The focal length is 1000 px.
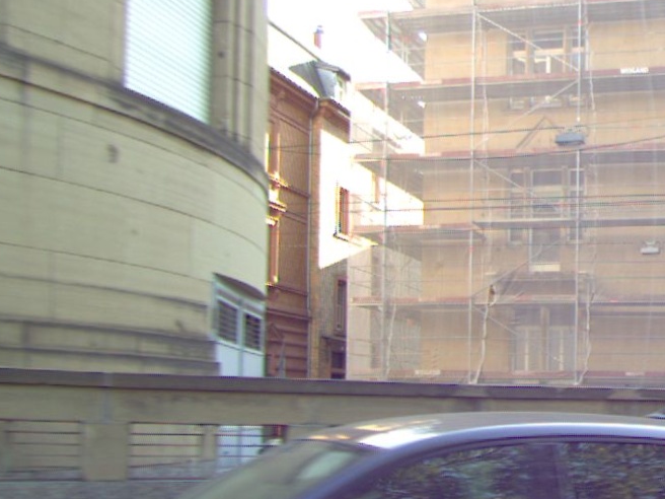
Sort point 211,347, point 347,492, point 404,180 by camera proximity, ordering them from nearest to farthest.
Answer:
point 347,492, point 211,347, point 404,180

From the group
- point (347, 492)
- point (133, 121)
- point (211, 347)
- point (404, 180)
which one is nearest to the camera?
point (347, 492)

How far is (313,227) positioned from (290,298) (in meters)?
2.89

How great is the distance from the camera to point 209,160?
10.6 meters

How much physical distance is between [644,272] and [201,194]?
19.9 m

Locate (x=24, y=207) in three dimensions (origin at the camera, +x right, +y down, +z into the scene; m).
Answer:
(-2.29, -0.27, 8.63)

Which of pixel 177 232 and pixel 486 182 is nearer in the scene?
pixel 177 232

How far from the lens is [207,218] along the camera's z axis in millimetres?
10429

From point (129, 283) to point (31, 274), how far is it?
982 millimetres

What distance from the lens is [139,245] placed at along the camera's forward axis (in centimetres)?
945

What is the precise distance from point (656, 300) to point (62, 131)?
71.0ft

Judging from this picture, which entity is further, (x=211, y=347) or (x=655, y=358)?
(x=655, y=358)

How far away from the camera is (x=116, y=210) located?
9286mm

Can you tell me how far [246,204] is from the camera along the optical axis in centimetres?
1151

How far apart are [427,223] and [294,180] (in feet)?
36.1

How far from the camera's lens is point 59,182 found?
8.87 metres

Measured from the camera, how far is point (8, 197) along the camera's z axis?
28.0 feet

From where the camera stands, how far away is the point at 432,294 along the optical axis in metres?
28.8

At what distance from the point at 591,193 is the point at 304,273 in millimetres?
14844

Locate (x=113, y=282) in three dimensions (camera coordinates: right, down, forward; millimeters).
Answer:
(-1777, 297, 9160)

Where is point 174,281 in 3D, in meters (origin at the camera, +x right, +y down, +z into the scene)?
(-1.39, 0.31, 9.86)

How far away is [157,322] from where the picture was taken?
9581mm

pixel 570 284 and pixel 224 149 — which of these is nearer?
pixel 224 149
